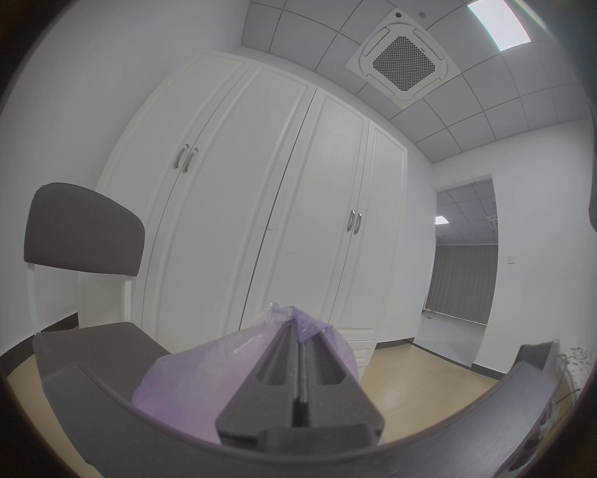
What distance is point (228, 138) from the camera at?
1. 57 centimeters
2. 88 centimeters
1
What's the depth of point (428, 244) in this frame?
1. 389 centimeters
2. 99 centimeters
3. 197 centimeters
3
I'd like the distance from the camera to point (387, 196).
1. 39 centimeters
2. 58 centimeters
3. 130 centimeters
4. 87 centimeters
4
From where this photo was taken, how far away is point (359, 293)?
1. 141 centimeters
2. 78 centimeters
2
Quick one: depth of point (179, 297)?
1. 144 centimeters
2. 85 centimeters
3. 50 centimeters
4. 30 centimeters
3
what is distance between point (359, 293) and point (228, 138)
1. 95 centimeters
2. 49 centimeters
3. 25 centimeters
1
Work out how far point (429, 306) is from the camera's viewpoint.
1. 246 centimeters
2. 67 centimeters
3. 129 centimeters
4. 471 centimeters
4
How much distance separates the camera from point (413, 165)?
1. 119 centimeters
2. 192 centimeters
2
